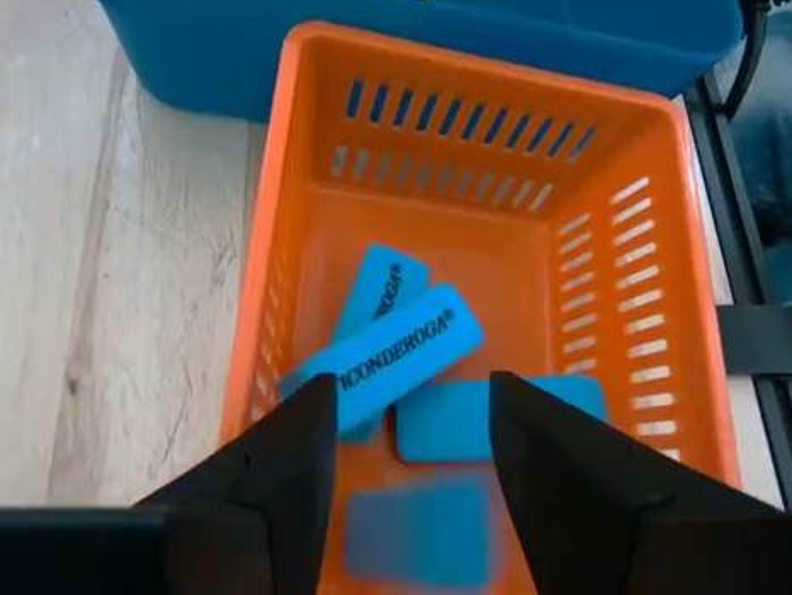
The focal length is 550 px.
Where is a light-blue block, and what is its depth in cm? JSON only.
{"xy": [412, 342], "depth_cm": 15.6}
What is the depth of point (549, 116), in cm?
15.7
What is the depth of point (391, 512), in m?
0.158
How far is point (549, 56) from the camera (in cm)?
15.1
